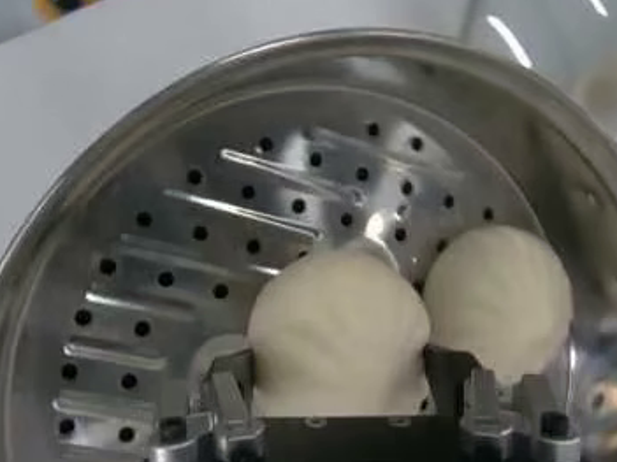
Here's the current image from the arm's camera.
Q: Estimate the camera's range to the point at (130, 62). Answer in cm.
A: 39.1 cm
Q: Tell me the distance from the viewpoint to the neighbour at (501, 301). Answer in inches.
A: 10.1 in
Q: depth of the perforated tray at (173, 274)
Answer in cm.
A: 25.5 cm
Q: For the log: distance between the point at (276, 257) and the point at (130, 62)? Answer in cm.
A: 20.4 cm
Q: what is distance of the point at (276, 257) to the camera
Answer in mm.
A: 267 mm
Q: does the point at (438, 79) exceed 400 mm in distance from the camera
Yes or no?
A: no
